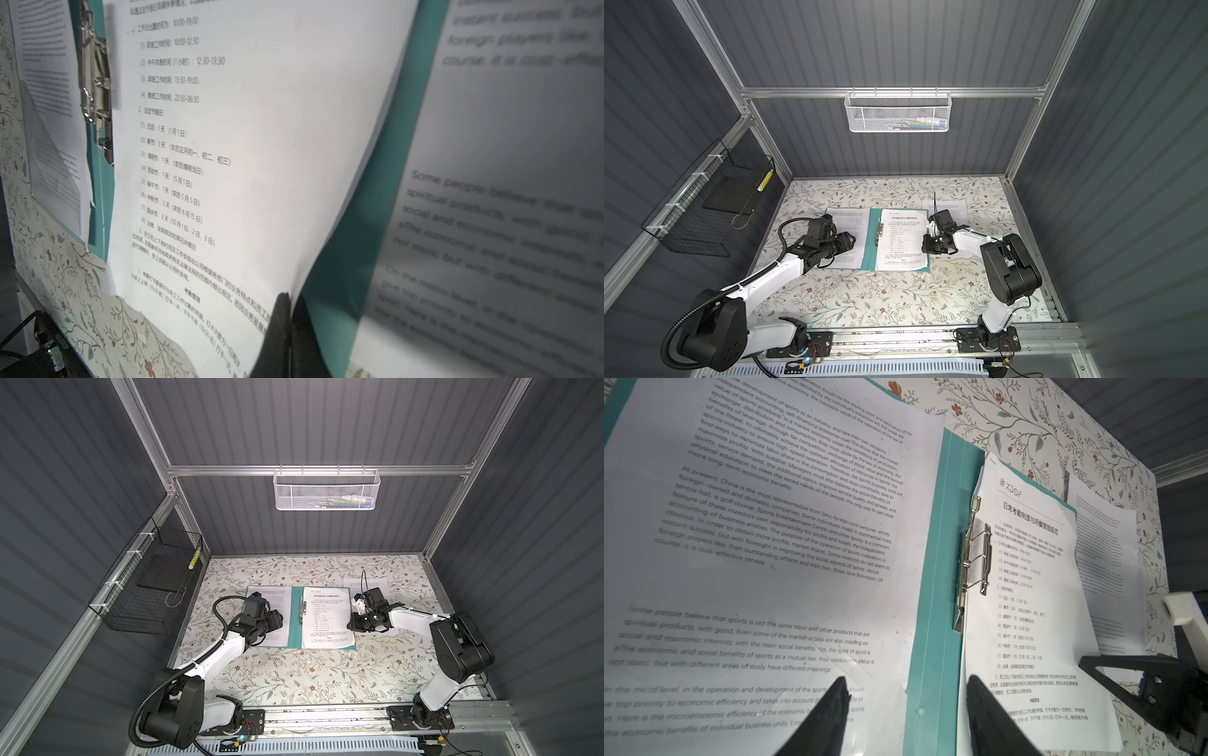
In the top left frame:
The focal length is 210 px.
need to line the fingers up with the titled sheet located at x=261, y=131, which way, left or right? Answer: left
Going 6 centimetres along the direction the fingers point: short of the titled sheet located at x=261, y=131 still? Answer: nope
